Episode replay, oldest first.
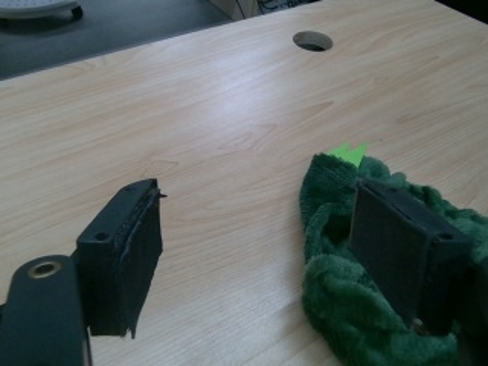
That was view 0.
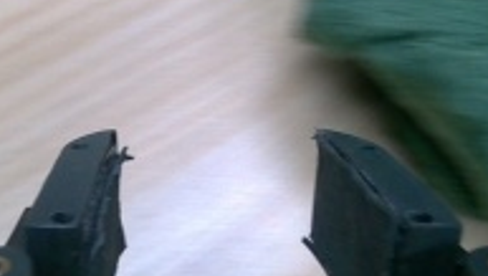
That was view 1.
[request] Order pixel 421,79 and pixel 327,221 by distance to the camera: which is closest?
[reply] pixel 327,221
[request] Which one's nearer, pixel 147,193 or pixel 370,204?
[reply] pixel 370,204
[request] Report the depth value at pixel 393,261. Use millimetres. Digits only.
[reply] 77
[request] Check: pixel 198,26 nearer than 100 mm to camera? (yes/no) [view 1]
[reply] no
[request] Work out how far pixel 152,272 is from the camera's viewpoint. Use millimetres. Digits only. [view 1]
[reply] 148
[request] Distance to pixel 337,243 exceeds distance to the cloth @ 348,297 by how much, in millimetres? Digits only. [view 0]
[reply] 51
